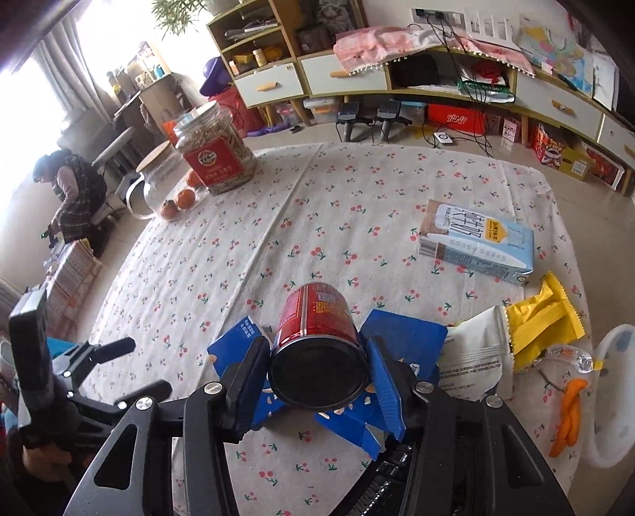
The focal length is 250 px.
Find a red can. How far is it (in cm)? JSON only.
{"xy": [318, 370], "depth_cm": 10.2}
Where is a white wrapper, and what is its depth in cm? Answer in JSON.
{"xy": [477, 359], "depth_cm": 14.4}
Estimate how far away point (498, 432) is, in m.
0.047
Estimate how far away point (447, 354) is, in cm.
15.8
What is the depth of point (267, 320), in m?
0.242
